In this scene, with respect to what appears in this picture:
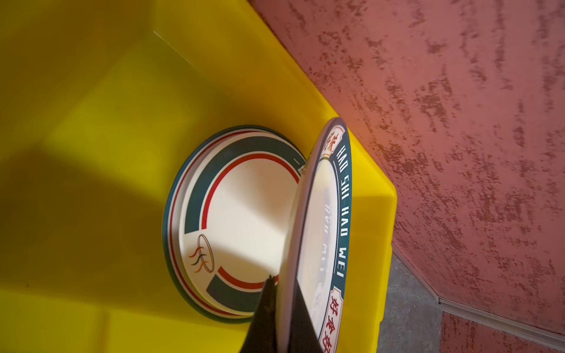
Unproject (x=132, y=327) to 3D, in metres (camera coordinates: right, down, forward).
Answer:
(-0.122, 0.118, 0.164)

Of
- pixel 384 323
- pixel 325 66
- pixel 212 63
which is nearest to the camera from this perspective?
pixel 212 63

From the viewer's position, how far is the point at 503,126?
0.197 metres

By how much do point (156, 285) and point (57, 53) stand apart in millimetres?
170

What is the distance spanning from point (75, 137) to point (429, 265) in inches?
28.90

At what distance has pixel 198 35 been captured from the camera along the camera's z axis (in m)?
0.179

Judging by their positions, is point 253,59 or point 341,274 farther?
point 341,274

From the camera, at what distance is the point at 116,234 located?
0.165 meters

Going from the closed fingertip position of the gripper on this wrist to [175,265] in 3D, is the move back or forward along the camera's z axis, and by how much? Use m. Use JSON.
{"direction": "forward", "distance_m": 0.072}

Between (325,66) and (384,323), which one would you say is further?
(384,323)

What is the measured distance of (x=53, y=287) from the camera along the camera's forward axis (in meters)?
0.141

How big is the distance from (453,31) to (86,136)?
1.006 feet

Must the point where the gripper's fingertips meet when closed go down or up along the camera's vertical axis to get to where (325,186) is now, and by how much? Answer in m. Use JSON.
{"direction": "up", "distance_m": 0.042}

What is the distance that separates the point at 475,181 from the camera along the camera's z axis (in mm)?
262

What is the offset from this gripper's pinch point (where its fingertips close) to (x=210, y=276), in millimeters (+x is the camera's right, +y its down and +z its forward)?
(-64, 37, 91)

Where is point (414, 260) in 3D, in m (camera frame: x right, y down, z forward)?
(0.384, 0.229, 0.569)

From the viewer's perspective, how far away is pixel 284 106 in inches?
8.47

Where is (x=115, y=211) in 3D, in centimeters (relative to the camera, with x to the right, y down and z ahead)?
(-13.8, 2.8, 16.6)

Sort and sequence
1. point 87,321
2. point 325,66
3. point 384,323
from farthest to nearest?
point 384,323, point 325,66, point 87,321

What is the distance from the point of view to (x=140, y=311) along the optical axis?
16.9 cm

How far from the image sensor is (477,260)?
16.26 inches

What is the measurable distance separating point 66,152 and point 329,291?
0.244 metres

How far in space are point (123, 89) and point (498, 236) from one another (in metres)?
0.546

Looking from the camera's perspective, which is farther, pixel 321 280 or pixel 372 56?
pixel 372 56

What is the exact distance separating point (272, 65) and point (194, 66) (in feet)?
0.302

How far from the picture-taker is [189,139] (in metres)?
0.206

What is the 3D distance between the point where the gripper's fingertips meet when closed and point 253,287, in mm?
139
